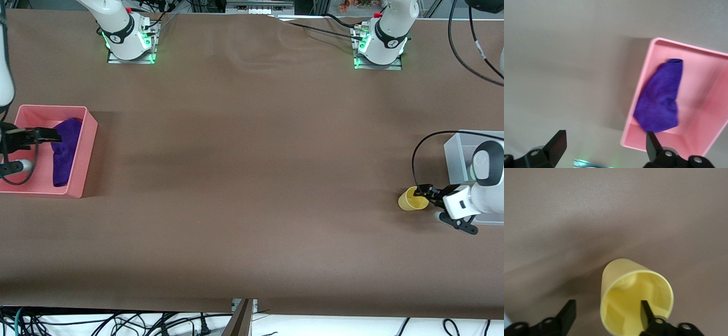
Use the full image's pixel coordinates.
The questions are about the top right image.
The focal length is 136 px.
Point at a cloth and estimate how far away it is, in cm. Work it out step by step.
Position in the image: (660, 101)
Edge pixels: (640, 93), (676, 96)
Apparent size = sqrt((676 - 640)^2 + (96 - 93)^2) = 36 px
True size: about 10.9 cm
Distance = focal length * true size / apparent size = 136 * 10.9 / 36 = 41.2 cm
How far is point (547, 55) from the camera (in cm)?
42.3
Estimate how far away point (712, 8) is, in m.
0.33
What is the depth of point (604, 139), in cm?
54.4
